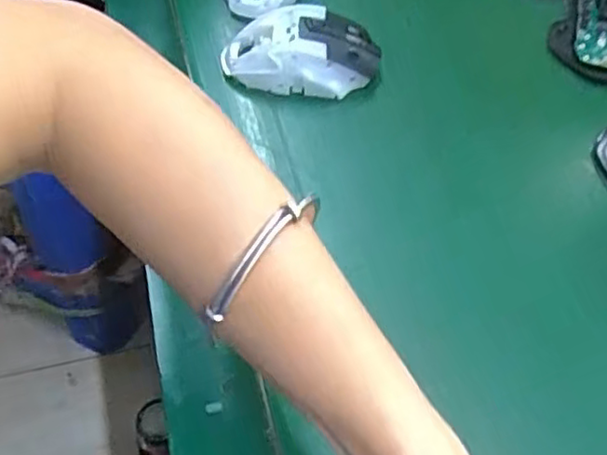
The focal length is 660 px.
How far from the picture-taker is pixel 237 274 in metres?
0.231

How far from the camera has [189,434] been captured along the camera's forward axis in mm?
344

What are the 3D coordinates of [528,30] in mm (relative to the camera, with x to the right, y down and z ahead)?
(185, -163, 554)

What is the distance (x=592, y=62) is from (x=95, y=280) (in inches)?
31.28

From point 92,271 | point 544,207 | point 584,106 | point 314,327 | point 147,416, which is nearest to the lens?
point 314,327

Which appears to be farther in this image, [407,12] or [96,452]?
[96,452]

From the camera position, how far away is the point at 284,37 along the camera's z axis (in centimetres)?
48.1

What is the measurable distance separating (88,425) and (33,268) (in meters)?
0.274

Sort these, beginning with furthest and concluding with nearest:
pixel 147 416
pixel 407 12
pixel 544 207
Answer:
pixel 147 416 → pixel 407 12 → pixel 544 207

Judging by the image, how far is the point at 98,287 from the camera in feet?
3.442

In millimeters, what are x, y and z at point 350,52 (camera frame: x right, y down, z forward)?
(34, -129, 491)

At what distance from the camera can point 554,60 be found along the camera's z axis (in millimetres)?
534

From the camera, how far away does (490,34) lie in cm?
55.3

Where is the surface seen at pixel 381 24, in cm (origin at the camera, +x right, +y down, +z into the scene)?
(6.4, -16.8, 55.1)

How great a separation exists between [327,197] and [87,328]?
77.6 cm

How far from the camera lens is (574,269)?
0.431 m

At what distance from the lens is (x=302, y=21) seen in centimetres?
48.7

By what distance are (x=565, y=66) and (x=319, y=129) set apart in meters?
0.209

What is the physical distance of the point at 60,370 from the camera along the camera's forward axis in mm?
1127

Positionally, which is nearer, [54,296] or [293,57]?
[293,57]

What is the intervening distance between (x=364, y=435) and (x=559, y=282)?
25.5cm

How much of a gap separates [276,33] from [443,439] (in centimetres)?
34.2

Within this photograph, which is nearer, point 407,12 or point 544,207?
point 544,207
